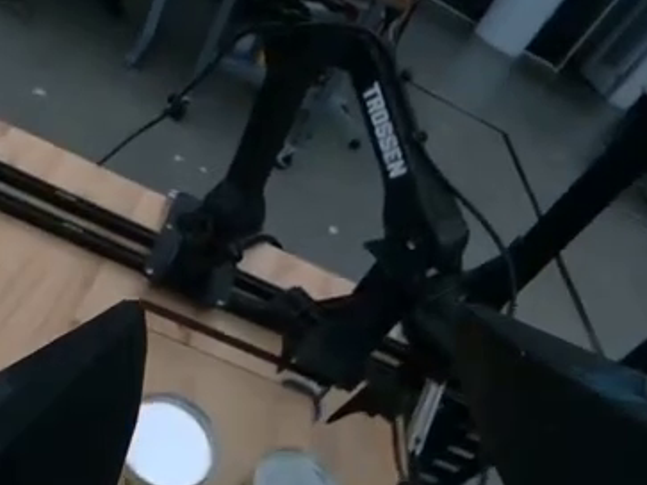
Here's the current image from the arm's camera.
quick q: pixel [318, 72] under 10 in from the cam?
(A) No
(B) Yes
A
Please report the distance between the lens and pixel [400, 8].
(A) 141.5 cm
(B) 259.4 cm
B
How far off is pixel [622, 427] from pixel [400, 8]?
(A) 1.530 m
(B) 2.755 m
B
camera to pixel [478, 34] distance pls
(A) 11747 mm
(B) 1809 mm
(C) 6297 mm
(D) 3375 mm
C
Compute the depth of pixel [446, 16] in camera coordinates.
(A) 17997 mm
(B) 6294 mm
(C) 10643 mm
B
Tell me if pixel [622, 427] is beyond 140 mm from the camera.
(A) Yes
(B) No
B
